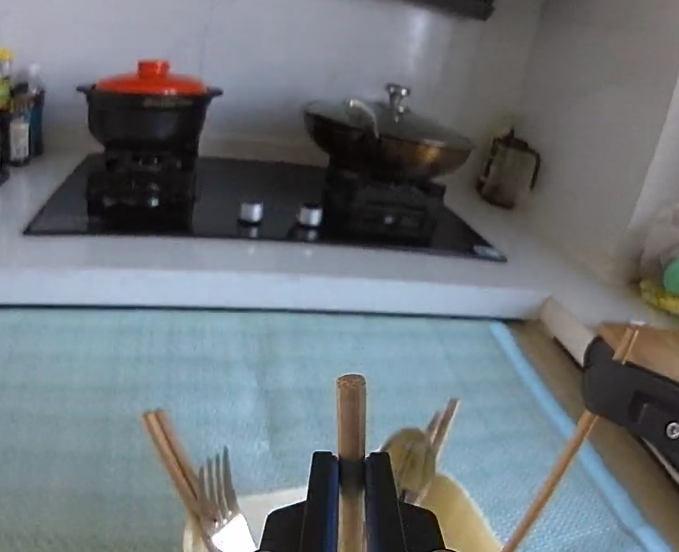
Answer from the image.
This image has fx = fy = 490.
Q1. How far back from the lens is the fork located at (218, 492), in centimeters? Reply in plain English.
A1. The distance between the lens and the fork located at (218, 492) is 20.4 centimeters.

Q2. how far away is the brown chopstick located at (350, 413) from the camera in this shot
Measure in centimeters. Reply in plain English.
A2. Relative to the camera, the brown chopstick located at (350, 413) sits at a depth of 12.6 centimeters.

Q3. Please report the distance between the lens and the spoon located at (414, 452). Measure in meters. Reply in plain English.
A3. From the lens, the spoon located at (414, 452) is about 0.236 meters away.

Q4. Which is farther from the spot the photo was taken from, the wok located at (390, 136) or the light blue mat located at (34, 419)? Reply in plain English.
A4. Between the wok located at (390, 136) and the light blue mat located at (34, 419), the greater distance from the camera belongs to the wok.

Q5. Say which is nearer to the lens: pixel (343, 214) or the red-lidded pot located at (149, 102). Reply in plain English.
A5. Looking at pixel (343, 214) and the red-lidded pot located at (149, 102), what sits nearer the lens is the red-lidded pot located at (149, 102).

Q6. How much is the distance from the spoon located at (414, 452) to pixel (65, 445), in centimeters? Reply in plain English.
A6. distance from the spoon located at (414, 452) to pixel (65, 445) is roughly 31.0 centimeters

